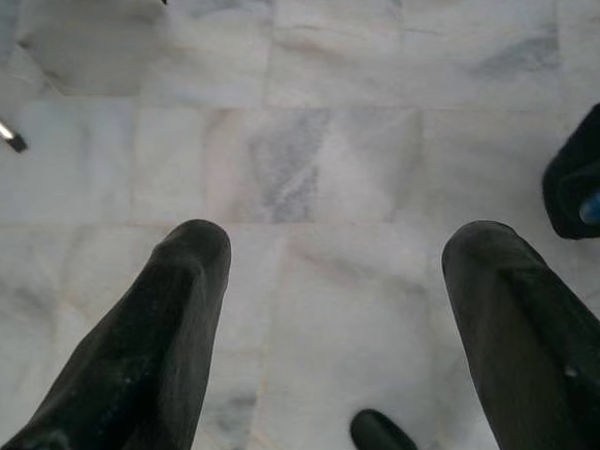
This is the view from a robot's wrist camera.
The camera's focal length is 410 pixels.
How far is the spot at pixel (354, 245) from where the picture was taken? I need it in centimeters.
Maybe 71.3 centimetres.

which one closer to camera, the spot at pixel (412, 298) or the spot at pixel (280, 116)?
the spot at pixel (412, 298)

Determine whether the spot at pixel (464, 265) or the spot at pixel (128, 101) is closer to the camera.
The spot at pixel (464, 265).

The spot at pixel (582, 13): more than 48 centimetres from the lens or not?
yes

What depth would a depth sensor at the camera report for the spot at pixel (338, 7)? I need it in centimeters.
86.1 centimetres from the camera.

